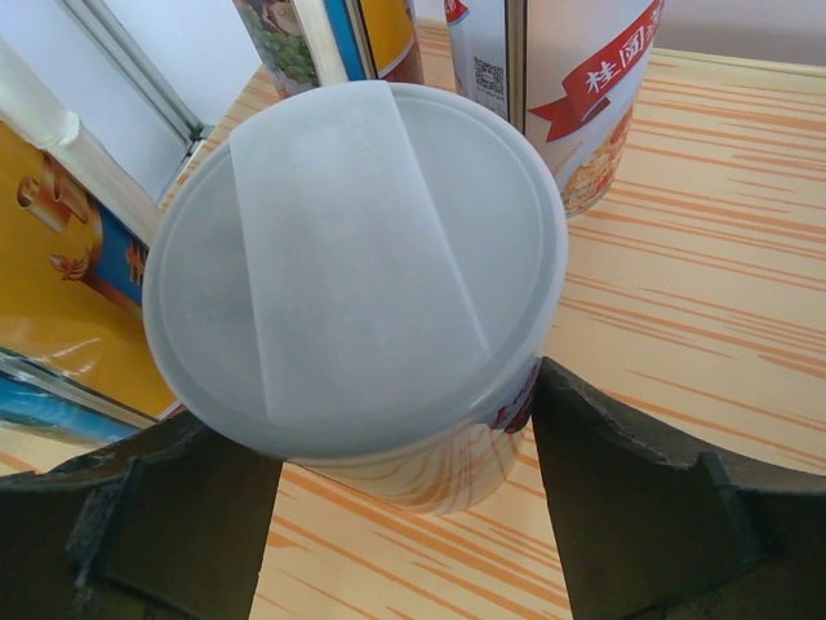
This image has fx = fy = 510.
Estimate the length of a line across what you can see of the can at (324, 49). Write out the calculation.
Real span ~ 6.3 cm
Opposite edges: (257, 49), (418, 49)
Span in the image = 418 - 257 = 161 px
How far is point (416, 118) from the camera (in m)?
0.087
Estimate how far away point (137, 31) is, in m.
0.608
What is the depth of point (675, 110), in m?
0.220
